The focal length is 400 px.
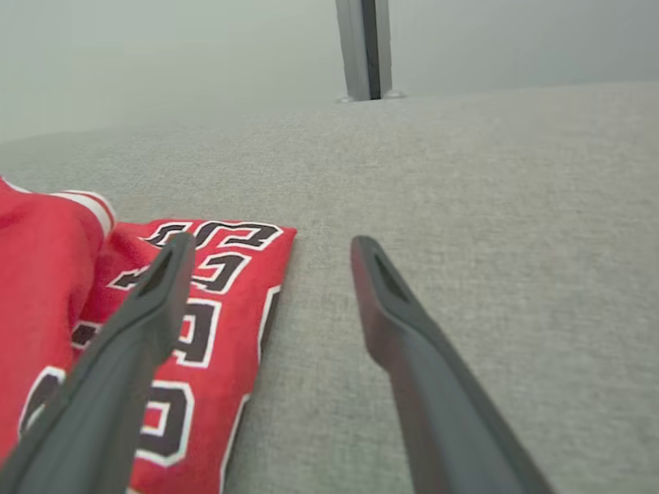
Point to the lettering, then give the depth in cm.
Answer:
[262, 239], 19.0 cm

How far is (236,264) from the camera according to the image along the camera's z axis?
0.569 feet

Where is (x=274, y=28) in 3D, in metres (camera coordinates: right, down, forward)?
(-0.084, -0.334, 0.587)

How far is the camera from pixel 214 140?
13.06 inches

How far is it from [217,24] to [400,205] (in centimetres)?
53.9

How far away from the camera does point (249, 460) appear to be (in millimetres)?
137

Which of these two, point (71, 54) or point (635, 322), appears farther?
point (71, 54)

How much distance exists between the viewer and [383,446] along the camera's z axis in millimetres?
136

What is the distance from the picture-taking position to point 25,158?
15.51 inches

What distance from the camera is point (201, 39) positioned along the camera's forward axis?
61.1 cm

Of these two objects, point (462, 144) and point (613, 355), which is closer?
point (613, 355)

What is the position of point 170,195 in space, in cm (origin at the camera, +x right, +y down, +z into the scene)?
(-11.2, -3.6, 26.8)

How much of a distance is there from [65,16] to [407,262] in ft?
2.50

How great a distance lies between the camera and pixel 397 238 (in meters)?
0.20

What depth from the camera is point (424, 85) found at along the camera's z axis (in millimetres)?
619

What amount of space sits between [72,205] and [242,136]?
0.20 metres

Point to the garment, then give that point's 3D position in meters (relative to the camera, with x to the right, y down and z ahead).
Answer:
[28,303], at (-0.110, 0.021, 0.134)

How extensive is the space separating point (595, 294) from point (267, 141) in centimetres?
23.4
